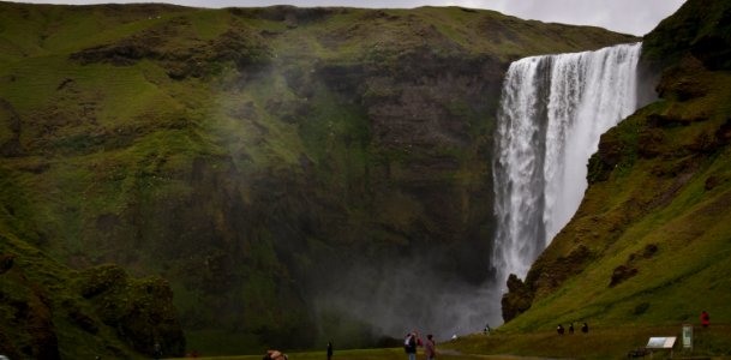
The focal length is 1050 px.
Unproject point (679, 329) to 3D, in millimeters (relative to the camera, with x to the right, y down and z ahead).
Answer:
(20482, 9733, 68688)

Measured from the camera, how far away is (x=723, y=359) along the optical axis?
2283 inches

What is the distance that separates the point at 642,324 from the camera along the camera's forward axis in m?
78.8

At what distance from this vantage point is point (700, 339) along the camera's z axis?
6425cm

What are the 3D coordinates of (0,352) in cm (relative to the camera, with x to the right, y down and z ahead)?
(-2679, 1265, 7744)

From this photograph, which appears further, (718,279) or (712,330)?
(718,279)

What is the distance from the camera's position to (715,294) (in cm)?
7650

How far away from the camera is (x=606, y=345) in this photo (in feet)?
235

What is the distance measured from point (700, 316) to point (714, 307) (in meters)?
1.31

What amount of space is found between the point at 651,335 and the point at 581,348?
20.8 feet

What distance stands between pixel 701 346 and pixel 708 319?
7762 millimetres

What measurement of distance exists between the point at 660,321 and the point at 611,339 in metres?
8.08

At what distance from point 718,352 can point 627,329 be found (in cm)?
1353

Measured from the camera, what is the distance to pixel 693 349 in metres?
62.8

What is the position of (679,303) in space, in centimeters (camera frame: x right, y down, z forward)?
(2380, 931, 7981)

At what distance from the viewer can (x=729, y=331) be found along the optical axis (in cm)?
6334

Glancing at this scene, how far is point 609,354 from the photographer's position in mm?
69562

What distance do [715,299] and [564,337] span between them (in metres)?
11.2

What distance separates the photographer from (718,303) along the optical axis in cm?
7481
